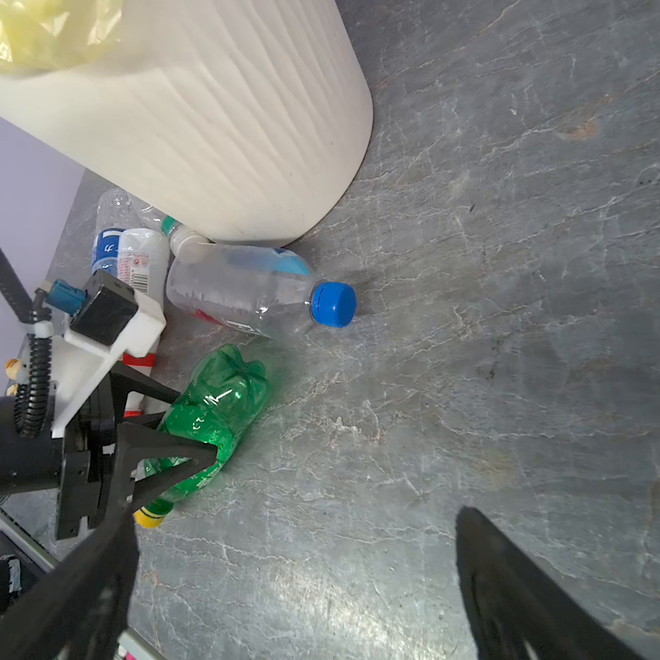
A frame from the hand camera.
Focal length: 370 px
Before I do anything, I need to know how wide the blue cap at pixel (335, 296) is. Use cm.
3.3 cm
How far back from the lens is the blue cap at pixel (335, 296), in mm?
257 mm
